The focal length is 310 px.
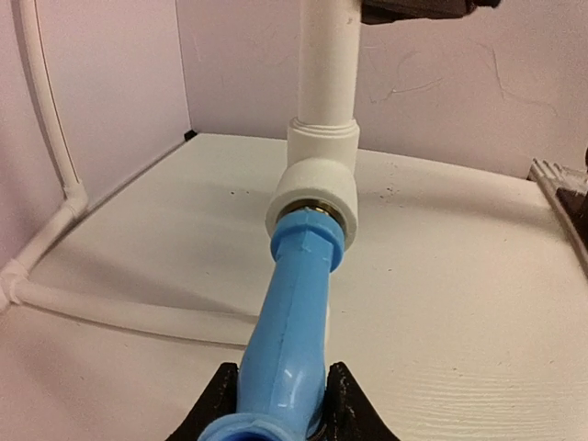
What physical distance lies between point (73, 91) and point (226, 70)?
31.2 centimetres

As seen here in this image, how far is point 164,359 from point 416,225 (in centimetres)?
32.1

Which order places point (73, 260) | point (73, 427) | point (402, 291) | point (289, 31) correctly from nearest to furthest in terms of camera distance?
point (73, 427) < point (402, 291) < point (73, 260) < point (289, 31)

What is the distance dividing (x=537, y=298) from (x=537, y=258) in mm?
74

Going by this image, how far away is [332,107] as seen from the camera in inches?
4.90

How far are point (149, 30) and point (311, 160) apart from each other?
559 millimetres

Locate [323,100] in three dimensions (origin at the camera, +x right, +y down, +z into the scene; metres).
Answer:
(0.016, -0.047, 0.123)

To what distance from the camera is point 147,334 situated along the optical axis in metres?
0.255

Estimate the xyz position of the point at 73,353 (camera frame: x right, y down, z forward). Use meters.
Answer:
(-0.203, 0.132, 0.230)

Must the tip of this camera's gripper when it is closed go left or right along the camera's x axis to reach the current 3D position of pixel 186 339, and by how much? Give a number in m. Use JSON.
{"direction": "left", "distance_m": 0.088}

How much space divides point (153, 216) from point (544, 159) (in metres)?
0.692

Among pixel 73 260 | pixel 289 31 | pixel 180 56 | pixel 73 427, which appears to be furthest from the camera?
pixel 180 56

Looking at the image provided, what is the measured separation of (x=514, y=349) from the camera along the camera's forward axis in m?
0.216

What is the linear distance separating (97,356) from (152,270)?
118mm

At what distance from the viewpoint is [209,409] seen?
0.211 ft

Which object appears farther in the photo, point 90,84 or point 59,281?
point 90,84

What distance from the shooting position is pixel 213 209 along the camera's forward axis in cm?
41.7

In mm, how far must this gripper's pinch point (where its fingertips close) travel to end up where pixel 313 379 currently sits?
28

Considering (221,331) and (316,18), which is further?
(221,331)

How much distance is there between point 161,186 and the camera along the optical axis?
0.475 metres

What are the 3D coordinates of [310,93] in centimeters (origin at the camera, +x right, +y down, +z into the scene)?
(1.0, -5.1, 12.4)

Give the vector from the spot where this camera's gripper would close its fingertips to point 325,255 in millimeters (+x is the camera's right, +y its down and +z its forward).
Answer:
(13, -38, 9)

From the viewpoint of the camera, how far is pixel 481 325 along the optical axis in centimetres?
24.4

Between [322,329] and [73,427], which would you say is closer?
[322,329]

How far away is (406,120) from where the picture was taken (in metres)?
0.523

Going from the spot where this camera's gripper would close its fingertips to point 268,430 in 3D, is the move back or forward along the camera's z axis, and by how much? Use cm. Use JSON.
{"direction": "back", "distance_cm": 3.9}

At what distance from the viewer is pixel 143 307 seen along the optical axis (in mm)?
256
